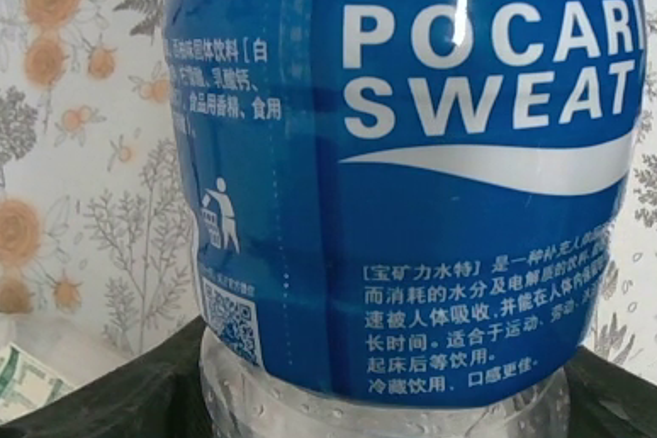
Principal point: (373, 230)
How many millimeters is the blue Pocari Sweat label from the camera along each axis? The axes are x right, y down, z forward; give signed x, y, z.
Answer: (3, -8, 65)
Quick one: the blue-labelled bottle relative to the gripper fingertips, in millimeters, axes x right, y down, z forward?
Answer: (2, -38, -87)
